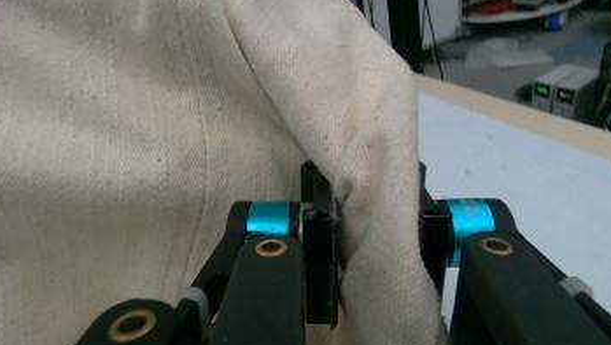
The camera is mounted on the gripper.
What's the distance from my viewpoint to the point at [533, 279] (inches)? 2.4 in
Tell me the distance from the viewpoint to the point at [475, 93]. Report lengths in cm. 50.5 cm
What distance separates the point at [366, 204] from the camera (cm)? 8.9 cm
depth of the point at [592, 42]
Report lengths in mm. 2112 mm
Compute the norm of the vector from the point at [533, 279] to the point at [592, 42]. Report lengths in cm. 272.2 cm
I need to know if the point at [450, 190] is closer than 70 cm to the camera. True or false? True
